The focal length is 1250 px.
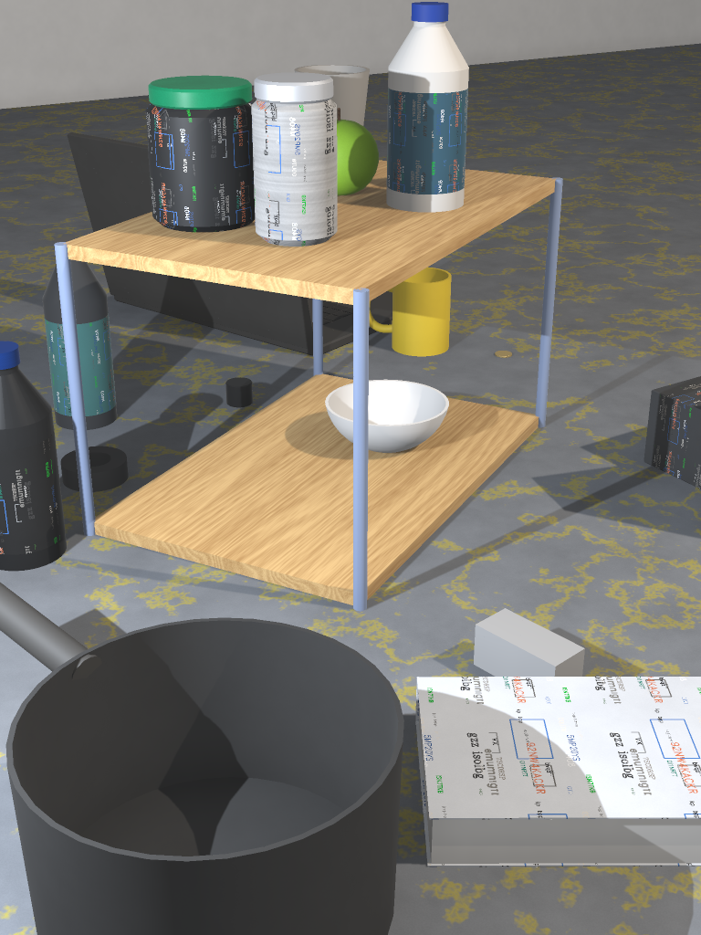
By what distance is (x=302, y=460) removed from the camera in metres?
1.172

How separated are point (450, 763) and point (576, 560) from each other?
33.3cm

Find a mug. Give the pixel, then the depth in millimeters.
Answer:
(420, 314), 1442 millimeters

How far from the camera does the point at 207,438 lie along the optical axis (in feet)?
4.089

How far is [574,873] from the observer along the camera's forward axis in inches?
27.51

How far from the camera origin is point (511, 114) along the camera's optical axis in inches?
118.07

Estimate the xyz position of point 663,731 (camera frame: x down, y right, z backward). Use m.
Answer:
(0.161, 0.190, -0.758)

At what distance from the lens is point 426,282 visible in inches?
58.72

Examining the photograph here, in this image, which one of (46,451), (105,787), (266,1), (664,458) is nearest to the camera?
(105,787)

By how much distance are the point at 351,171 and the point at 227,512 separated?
312 millimetres

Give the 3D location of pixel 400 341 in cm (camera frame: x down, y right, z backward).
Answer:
(-14.8, 5.8, -146.7)

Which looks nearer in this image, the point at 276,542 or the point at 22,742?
the point at 22,742

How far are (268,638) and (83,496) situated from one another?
1.224ft

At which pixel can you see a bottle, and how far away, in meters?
(427, 116), 1.017 meters

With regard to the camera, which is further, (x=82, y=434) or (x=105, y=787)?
(x=82, y=434)

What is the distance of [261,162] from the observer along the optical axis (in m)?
0.930

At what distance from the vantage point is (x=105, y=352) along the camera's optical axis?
1249 millimetres

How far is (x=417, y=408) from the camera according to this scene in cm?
123.5

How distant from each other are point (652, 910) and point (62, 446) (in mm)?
760
